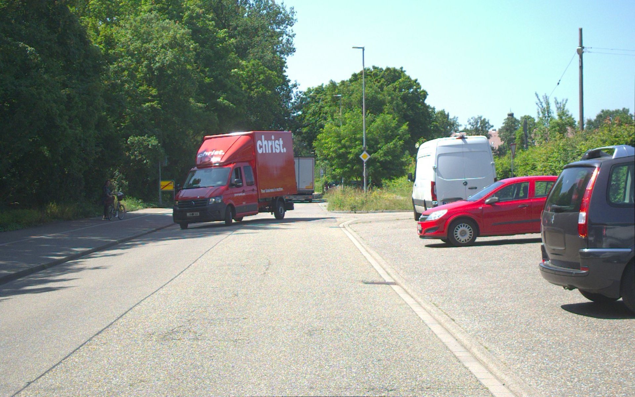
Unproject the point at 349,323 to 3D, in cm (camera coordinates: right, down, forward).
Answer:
(37, 140, 1244)

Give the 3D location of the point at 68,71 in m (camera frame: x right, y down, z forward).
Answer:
(-9.54, -4.71, 43.82)

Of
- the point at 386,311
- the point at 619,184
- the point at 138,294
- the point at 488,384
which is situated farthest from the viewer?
the point at 138,294

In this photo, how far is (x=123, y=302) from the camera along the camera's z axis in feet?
48.2

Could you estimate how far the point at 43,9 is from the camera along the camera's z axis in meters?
44.7

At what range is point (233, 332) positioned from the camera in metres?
11.6

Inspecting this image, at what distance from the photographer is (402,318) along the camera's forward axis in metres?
12.8

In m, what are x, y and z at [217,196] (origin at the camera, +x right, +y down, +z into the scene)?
(-3.42, 0.07, 39.54)

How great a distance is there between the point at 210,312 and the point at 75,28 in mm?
35597

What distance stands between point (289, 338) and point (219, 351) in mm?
1075

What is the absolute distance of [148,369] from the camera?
30.4ft

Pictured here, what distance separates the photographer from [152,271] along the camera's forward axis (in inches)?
780

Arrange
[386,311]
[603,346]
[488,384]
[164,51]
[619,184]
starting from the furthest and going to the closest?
[164,51] > [386,311] > [619,184] > [603,346] > [488,384]

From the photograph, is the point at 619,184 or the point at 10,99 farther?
the point at 10,99

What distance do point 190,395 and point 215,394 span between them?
18cm

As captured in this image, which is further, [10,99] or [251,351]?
[10,99]

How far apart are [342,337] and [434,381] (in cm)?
250

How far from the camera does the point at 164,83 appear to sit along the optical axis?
247ft

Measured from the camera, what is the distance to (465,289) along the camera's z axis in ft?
52.2

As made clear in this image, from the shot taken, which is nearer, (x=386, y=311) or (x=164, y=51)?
(x=386, y=311)

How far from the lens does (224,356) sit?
9.97m

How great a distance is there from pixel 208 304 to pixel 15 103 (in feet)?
92.6

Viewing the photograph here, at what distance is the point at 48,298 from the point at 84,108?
88.1 ft
